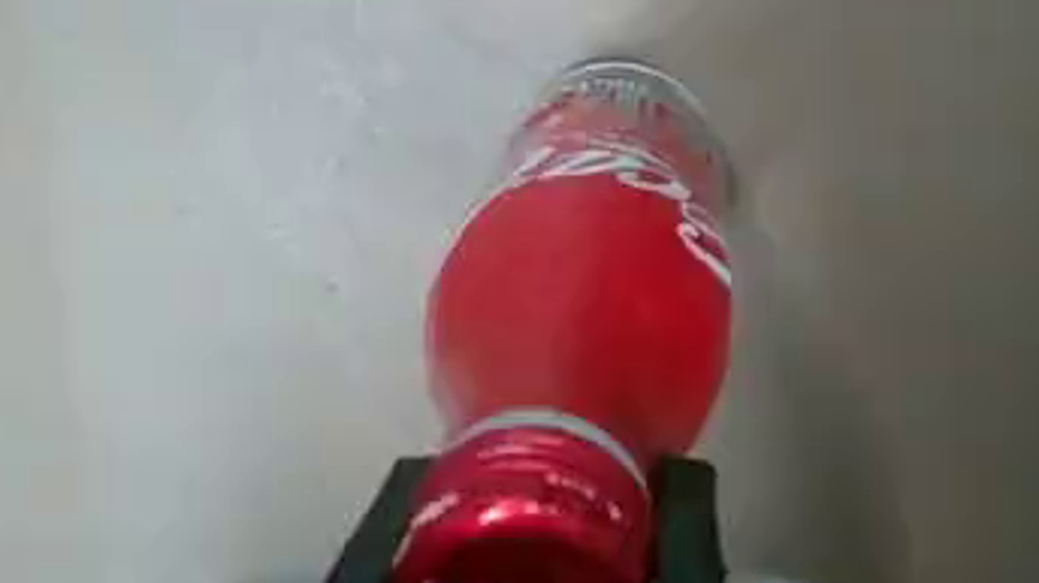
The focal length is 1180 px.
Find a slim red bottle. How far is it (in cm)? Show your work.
Position in the image: (581, 300)
Edges: (430, 350), (698, 431)
Span in pixels = √((698 − 430)² + (431 − 350)²) = 280 px
Actual span ≈ 4.1 cm
Distance from the camera = focal length × actual span ÷ span in pixels = 1180 × 4.1 ÷ 280 = 17.3 cm
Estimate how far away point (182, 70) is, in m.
0.307
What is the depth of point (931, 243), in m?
0.293
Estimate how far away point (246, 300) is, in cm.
32.0
